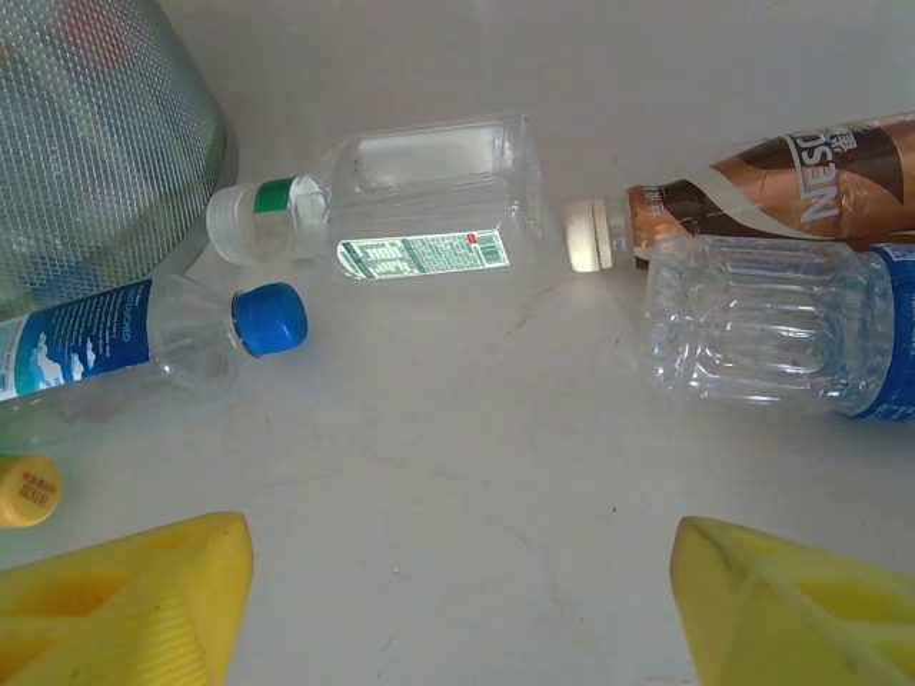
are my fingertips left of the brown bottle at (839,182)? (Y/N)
Y

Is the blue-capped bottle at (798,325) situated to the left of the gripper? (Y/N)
N

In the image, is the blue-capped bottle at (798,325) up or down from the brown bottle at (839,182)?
down

